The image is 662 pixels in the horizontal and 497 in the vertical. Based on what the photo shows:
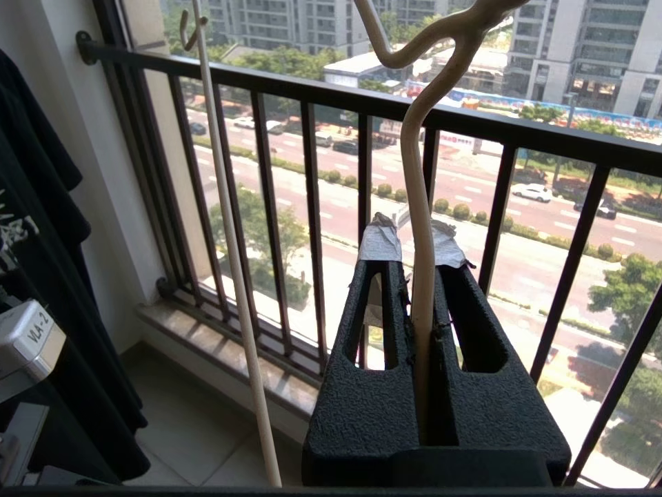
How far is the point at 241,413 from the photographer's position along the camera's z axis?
5.070 ft

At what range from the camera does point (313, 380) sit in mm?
1282

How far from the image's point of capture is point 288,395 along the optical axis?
130.5cm

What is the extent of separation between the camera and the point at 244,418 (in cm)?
152.6

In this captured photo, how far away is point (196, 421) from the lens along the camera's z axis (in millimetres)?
1551

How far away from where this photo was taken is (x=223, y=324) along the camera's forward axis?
60.46 inches
